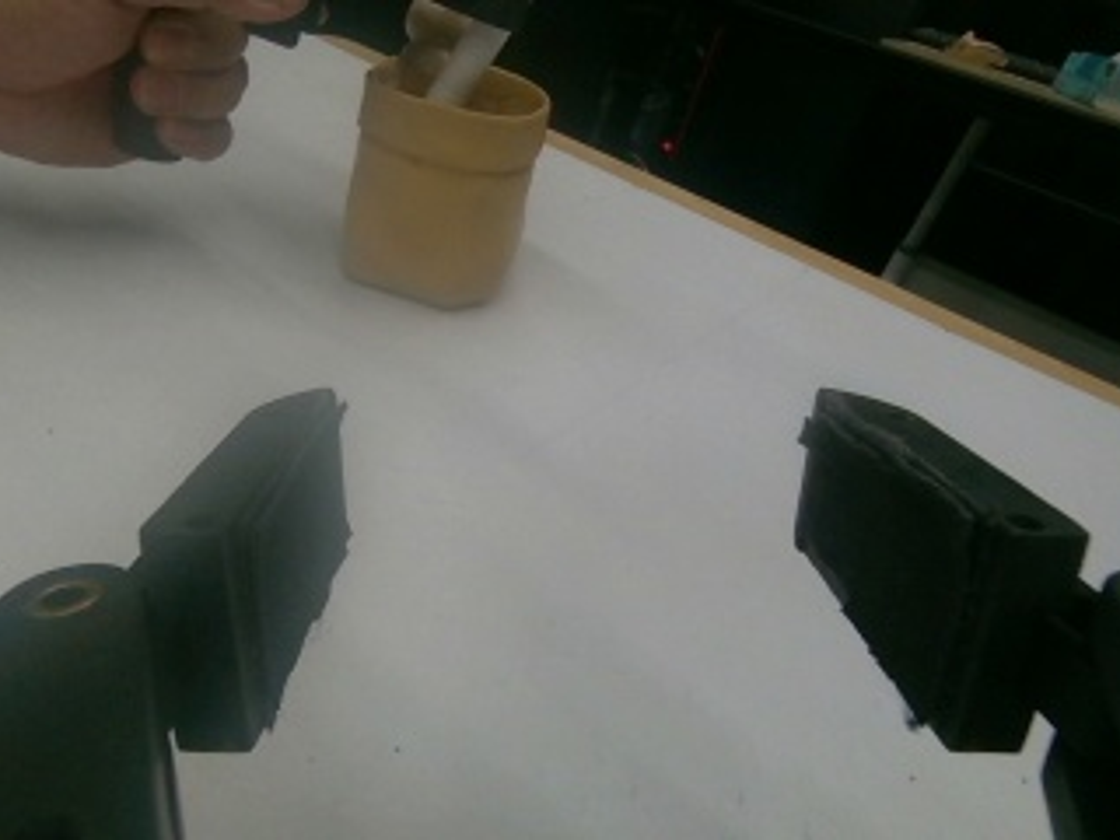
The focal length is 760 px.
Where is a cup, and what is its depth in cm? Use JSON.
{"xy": [446, 155], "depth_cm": 25.9}
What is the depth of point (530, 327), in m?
0.304
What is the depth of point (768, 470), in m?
0.260
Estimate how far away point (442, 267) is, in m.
0.286
